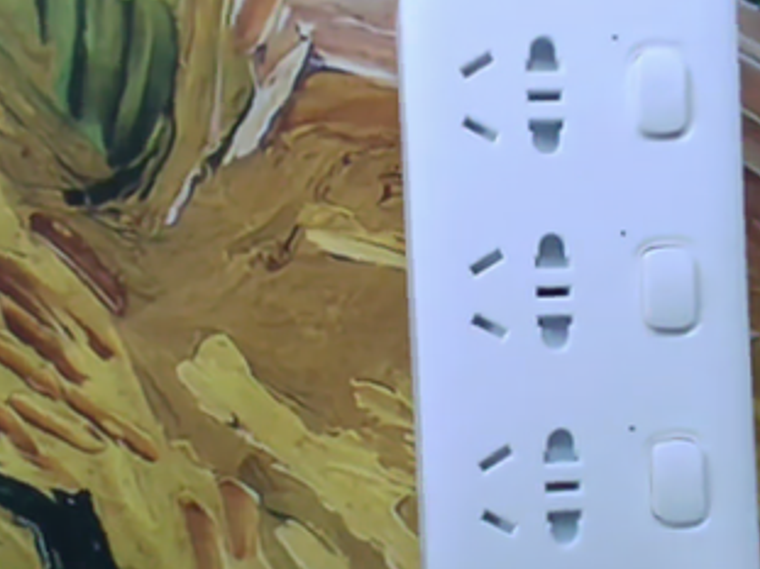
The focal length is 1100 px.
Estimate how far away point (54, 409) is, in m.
0.252
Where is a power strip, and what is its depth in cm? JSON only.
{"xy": [570, 111], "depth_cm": 23.4}
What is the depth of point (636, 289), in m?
0.235
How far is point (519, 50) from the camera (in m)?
0.232
